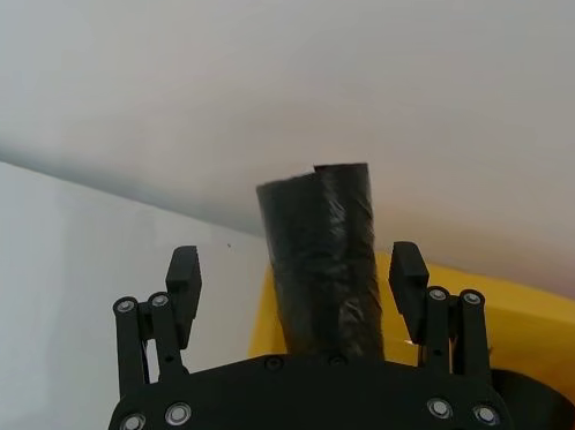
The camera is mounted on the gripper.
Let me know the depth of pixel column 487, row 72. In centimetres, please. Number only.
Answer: 18.5
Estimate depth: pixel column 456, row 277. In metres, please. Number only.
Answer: 0.232
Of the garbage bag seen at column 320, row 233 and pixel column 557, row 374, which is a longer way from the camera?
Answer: pixel column 557, row 374
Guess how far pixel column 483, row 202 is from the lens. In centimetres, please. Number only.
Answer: 24.9
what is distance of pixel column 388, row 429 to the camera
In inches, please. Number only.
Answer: 3.8
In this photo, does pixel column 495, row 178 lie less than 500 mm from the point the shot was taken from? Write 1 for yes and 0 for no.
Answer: 1
